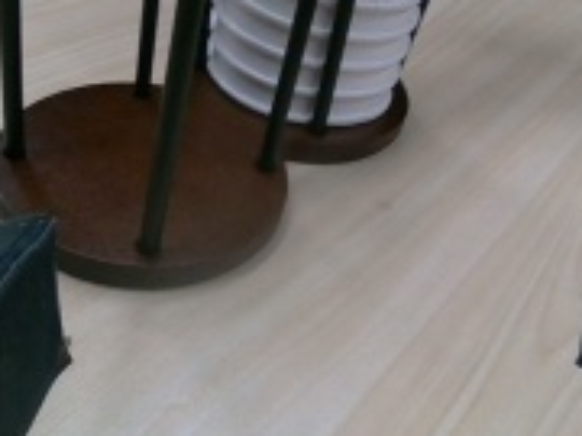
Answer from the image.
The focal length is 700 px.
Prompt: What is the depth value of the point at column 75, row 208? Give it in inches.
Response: 9.0 inches

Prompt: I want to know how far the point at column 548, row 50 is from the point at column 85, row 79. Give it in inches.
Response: 11.2 inches

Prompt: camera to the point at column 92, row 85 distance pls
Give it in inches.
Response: 11.1 inches

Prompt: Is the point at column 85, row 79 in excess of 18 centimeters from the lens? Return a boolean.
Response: true

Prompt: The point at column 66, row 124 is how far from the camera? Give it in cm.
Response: 26.0 centimeters

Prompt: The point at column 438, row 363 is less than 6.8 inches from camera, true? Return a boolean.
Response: false

